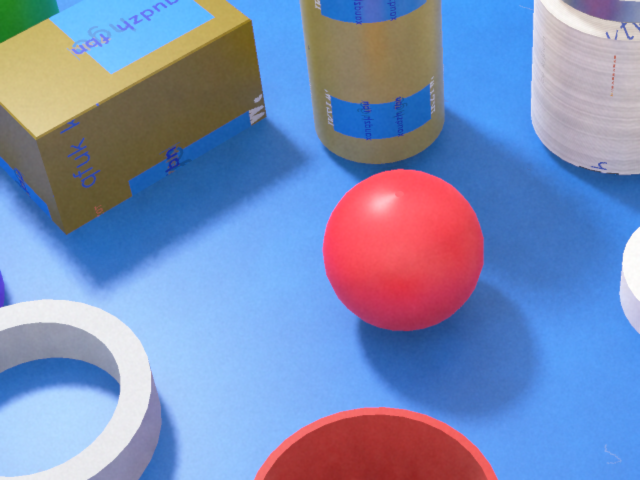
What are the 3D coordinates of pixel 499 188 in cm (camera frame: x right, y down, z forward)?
(8.3, -2.4, 66.0)

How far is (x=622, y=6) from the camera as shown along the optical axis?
0.585 m

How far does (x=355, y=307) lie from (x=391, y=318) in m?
0.016

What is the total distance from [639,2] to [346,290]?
0.167 m

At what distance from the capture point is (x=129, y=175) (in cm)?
66.7

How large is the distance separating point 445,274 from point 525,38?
0.208 metres

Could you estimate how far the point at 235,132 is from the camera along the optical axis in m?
0.697

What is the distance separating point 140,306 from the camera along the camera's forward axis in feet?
2.067

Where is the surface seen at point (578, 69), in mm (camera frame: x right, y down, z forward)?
(111, -73, 616)

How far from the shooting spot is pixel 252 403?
0.589 metres

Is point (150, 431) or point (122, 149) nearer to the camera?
point (150, 431)

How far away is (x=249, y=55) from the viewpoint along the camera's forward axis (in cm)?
67.3

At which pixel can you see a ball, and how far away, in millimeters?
(403, 250), 561 millimeters

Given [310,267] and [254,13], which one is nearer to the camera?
[310,267]

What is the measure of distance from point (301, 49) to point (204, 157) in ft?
0.291

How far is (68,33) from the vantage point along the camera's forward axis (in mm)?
665

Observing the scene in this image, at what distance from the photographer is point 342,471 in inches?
19.55

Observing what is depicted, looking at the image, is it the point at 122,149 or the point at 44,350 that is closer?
the point at 44,350
